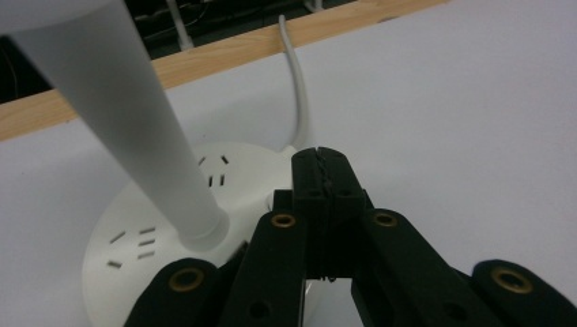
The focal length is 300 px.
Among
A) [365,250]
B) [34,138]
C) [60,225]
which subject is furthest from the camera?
[34,138]

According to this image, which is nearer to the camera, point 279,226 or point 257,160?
point 279,226

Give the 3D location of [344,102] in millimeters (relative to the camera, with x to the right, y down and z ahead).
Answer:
(46, -48, 234)

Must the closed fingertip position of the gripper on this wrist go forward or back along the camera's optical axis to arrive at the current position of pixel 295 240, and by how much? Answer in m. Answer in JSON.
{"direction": "back", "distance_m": 0.049}

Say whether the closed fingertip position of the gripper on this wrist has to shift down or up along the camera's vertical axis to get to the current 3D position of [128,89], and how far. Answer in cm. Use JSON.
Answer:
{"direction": "up", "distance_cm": 2.5}

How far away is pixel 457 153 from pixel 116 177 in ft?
0.77

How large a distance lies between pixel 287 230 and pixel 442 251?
124 mm

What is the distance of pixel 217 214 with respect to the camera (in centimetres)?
13.0

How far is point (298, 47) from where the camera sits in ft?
0.96

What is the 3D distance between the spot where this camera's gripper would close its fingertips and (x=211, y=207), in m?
0.05

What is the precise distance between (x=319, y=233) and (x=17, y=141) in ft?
0.94

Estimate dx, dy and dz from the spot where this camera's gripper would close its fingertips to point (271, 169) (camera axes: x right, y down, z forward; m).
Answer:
(-0.019, -0.003, 0.046)

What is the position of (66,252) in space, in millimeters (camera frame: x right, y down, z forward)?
(-131, 53, 173)

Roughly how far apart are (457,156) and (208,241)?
16.4 cm

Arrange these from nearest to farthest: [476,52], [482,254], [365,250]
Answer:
1. [365,250]
2. [482,254]
3. [476,52]

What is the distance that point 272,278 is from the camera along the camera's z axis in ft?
0.17

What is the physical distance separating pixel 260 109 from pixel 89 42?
0.580 feet

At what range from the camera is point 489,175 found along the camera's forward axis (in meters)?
0.18

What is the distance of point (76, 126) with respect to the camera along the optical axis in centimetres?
24.5

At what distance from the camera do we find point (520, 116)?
0.21 m

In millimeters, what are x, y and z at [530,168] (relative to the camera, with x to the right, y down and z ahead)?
(152, 3, 182)

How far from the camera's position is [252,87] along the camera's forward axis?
0.842 feet

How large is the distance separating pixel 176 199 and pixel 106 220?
6.8 cm

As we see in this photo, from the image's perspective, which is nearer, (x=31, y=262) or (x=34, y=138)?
(x=31, y=262)

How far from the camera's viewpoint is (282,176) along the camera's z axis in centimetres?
15.6

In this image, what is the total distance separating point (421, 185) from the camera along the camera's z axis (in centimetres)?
18.0

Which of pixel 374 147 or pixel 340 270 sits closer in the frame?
pixel 340 270
